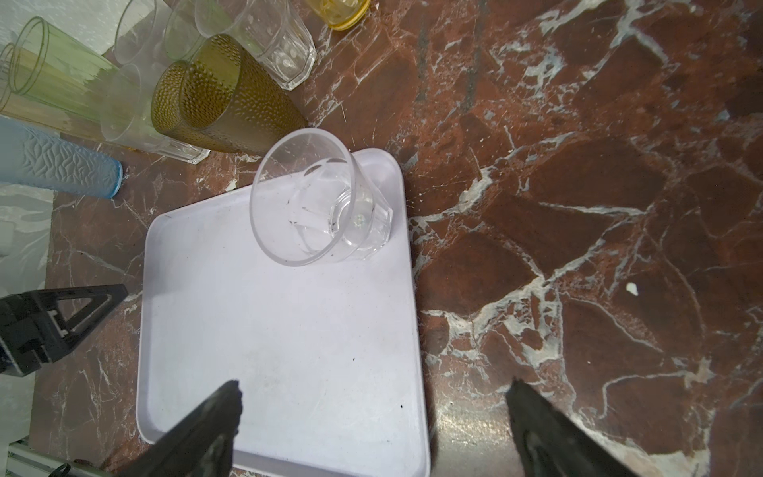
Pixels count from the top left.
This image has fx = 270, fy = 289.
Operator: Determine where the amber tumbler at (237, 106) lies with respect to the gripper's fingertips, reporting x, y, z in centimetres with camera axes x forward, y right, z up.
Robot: (11.6, -10.4, 14.8)
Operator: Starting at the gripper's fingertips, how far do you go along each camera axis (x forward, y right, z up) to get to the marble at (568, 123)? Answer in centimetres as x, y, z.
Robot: (10.0, 14.4, 13.0)
